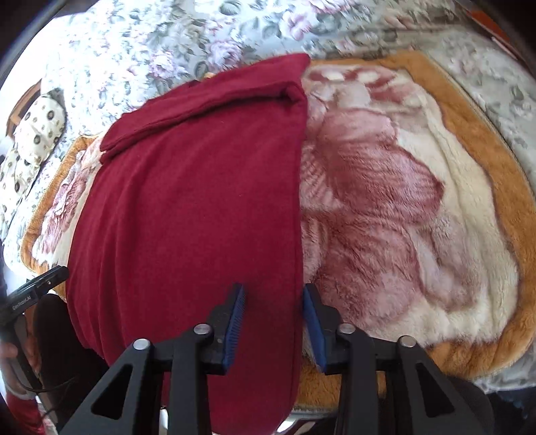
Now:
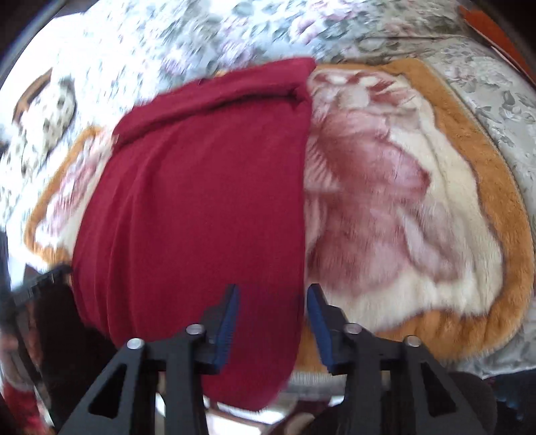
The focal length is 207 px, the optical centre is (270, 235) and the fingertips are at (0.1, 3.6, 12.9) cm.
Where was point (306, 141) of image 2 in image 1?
[301, 147]
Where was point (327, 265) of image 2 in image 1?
[329, 299]
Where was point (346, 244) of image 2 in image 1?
[351, 274]
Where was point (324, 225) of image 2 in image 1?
[326, 251]
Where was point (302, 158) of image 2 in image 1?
[297, 164]
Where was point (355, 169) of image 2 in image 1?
[359, 181]
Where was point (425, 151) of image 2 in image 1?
[436, 155]
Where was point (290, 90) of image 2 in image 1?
[283, 91]
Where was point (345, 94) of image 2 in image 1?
[344, 91]
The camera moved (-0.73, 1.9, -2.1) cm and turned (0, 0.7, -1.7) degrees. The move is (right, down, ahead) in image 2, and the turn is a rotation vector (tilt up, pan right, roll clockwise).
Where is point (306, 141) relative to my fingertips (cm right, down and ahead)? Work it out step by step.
Match in image 1: (301, 147)
Lens distortion: small
With the camera's turn undone = (301, 147) rotated by (0, -0.7, 1.7) degrees = (301, 148)
Disparity in y = 148 - 141 = 7 px, too small to triangulate
Estimated depth ≈ 18.2 cm
Right of the camera ≈ 3.5 cm
Down from the camera ≈ -9.1 cm
Offset = (right, down, depth) - fingertips = (3.5, -9.1, 18.2) - (0.1, 3.6, 12.9) = (3.4, -12.7, 5.3) cm
Is that point where the fingertips would close? no
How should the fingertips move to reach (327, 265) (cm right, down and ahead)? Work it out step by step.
Match in image 1: (329, 299)
Lens distortion: too large to triangulate
Estimated depth ≈ 13.9 cm
Right of the camera = (x - centre x) × depth / focal length = (327 - 270) × 13.9 / 207 = 3.8 cm
Down from the camera = (y - centre y) × depth / focal length = (265 - 235) × 13.9 / 207 = 2.0 cm
Offset = (right, down, depth) - fingertips = (3.8, 2.0, 13.9) - (0.1, 3.6, 12.9) = (3.7, -1.6, 1.0) cm
Is that point where the fingertips would close? maybe
